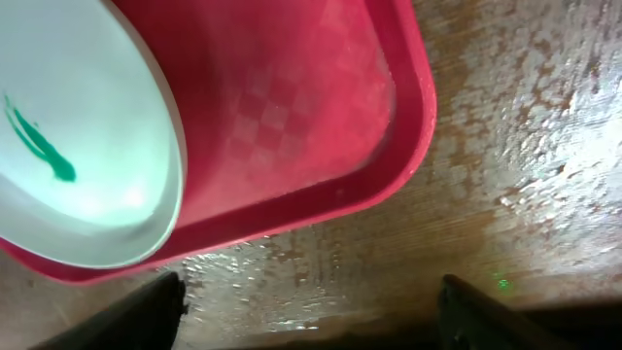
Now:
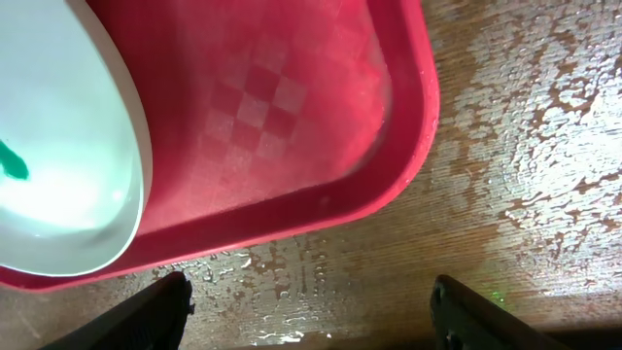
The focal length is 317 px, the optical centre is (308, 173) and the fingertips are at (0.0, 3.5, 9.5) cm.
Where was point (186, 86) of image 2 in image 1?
[216, 95]
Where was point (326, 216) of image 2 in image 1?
[340, 206]
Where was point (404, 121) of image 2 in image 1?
[407, 120]
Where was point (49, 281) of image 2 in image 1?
[90, 273]
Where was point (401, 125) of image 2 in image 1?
[405, 124]
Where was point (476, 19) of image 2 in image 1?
[466, 32]
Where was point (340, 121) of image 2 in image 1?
[351, 122]
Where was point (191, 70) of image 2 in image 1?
[222, 82]
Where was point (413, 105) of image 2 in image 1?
[414, 106]
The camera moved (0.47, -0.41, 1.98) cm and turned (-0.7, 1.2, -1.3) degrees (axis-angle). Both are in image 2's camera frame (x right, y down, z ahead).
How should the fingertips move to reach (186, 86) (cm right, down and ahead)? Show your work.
In image 1: (216, 95)
Lens distortion: small
With the camera's turn undone = (216, 95) rotated by (0.7, -1.2, 1.3) degrees = (210, 88)
Disparity in x = 210 - 186 = 24 px
Pixels from centre = 210 - 308 = -98 px
Depth = (focal length * move right - pixels from centre * move ahead) / disparity = (317 * 0.47 - (-98) * 1.98) / 24 = (148.99 - (-194.04)) / 24 = 343.03 / 24 = 14.3 cm
Right of the camera = (x - centre x) * depth / focal length = (186 - 308) * 14.3 / 317 = -5.5 cm
Down from the camera = (y - centre y) * depth / focal length = (86 - 173) * 14.3 / 317 = -3.9 cm
From the fingertips = (right, down, depth) - fingertips = (-5.5, -3.9, 14.3) - (0.0, 3.5, 9.5) = (-5.5, -7.4, 4.8) cm
Between the fingers? no
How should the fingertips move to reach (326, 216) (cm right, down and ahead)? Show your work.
In image 1: (340, 206)
Lens distortion: small
With the camera's turn undone = (340, 206) rotated by (0.7, -1.2, 1.3) degrees = (333, 203)
Disparity in y = 203 - 216 = -13 px
Pixels from centre = 203 - 173 = 30 px
Depth = (focal length * move down - pixels from centre * move ahead) / disparity = (317 * (-0.41) - 30 * 1.98) / (-13) = (-129.97 - 59.4) / (-13) = -189.37 / (-13) = 14.6 cm
Right of the camera = (x - centre x) * depth / focal length = (326 - 308) * 14.6 / 317 = 0.8 cm
Down from the camera = (y - centre y) * depth / focal length = (216 - 173) * 14.6 / 317 = 2.0 cm
From the fingertips = (right, down, depth) - fingertips = (0.8, 2.0, 14.6) - (0.0, 3.5, 9.5) = (0.8, -1.5, 5.1) cm
Between the fingers? no
